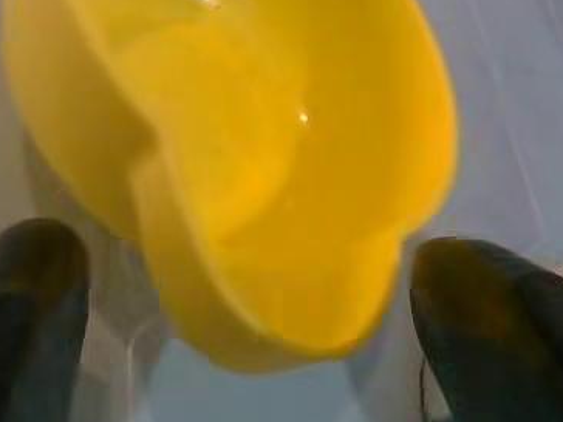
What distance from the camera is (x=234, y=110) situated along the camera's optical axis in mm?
154

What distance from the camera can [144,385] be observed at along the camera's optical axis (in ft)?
0.402

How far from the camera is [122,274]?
127mm

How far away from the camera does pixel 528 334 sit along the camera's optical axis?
0.075m

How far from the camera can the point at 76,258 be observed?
0.272ft

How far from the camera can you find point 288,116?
0.532 ft

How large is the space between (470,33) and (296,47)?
0.157 metres

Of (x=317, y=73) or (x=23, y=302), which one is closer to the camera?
(x=23, y=302)

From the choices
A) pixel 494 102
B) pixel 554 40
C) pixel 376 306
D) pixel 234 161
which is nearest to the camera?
pixel 376 306

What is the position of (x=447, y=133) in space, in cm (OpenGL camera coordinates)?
(3.7, 1.7, -14.4)

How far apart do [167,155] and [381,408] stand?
108 mm

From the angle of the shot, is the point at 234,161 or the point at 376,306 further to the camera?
the point at 234,161

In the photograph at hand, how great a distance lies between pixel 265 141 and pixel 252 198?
0.017m

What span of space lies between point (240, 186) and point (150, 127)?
2.58 inches

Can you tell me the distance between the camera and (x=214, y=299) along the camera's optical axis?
8.4 cm

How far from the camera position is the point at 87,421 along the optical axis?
11.3cm

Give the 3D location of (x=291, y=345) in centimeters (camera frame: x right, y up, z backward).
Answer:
(0.1, -2.0, -9.4)

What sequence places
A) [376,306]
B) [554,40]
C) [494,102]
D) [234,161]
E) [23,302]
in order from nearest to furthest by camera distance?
[23,302] < [376,306] < [234,161] < [494,102] < [554,40]

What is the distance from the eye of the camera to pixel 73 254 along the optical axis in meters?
0.083

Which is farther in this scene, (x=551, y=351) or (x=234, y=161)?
(x=234, y=161)

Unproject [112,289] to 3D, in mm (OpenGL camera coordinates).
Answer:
(-34, -16, -124)

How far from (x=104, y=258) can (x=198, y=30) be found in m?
0.067

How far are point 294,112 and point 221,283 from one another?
8.8cm
